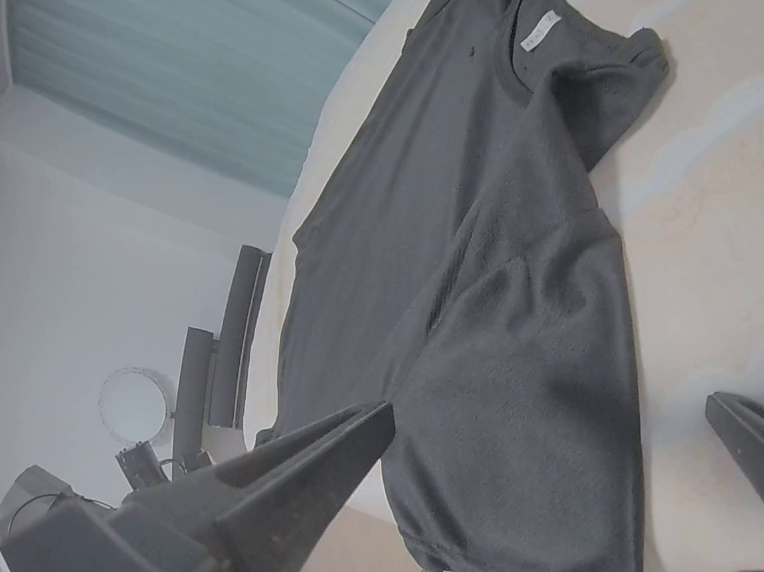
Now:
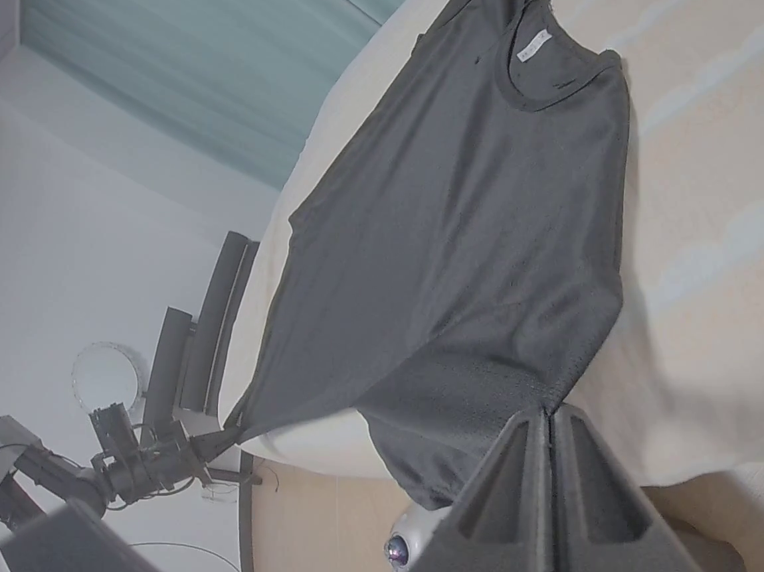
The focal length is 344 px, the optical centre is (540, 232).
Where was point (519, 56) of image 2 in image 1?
[523, 45]
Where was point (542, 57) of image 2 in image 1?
[552, 44]
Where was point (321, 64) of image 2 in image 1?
[318, 70]
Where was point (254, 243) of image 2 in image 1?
[267, 256]
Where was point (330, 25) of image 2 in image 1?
[323, 29]
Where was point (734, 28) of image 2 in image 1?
out of view
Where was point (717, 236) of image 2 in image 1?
out of view
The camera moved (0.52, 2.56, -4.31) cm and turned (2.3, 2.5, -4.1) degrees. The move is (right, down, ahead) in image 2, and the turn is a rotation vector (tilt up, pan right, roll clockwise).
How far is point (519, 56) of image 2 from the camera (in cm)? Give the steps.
Same point in image 1: (523, 45)
Lens distortion: too large to triangulate
Depth by eye ≈ 26.3 cm
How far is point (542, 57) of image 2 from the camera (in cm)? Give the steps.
Same point in image 1: (552, 44)
Lens distortion: too large to triangulate
Depth by eye ≈ 24.4 cm
